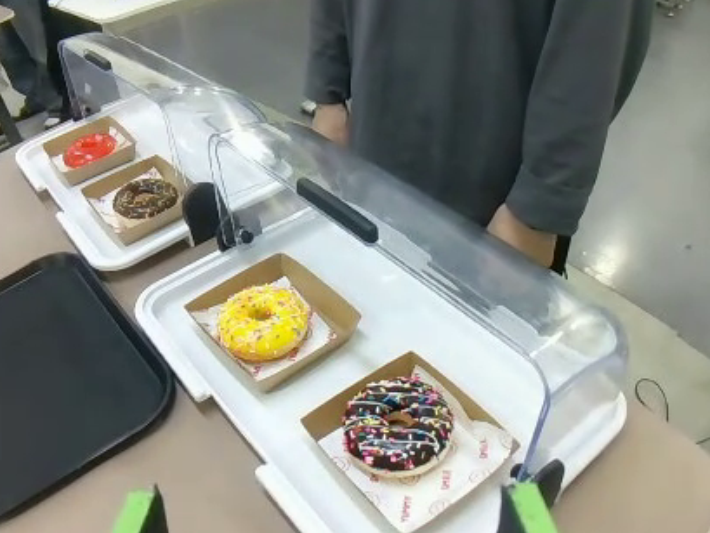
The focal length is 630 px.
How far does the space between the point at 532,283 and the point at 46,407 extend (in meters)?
0.48

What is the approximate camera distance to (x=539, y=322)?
0.40 metres

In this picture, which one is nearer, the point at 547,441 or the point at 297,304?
the point at 547,441

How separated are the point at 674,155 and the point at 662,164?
0.12 meters

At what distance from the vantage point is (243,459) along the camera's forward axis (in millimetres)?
530

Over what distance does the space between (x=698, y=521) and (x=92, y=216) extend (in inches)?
31.85

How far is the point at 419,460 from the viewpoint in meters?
0.48

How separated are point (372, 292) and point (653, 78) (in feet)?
10.15

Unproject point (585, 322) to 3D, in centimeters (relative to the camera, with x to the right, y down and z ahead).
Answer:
(15.6, 3.6, 40.3)

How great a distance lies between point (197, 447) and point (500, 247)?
319mm

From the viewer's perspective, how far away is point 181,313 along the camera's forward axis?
65.7cm

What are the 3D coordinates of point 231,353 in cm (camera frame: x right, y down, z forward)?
(-11.9, 8.4, 59.3)

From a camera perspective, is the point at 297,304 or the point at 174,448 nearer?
the point at 174,448

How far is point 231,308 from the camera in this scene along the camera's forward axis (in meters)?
0.62

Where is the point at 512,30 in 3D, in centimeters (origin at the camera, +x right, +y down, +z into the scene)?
(15.6, -23.1, 57.3)

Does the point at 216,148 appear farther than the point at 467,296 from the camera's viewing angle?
Yes

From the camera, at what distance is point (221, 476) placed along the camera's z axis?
1.698ft

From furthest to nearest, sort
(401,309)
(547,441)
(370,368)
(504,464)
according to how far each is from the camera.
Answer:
(401,309)
(370,368)
(504,464)
(547,441)

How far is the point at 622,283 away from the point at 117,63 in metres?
1.66

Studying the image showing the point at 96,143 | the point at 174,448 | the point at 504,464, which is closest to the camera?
the point at 504,464

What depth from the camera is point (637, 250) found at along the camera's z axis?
2017mm

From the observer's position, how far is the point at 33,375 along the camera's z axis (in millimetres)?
613

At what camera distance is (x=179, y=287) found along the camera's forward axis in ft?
2.22
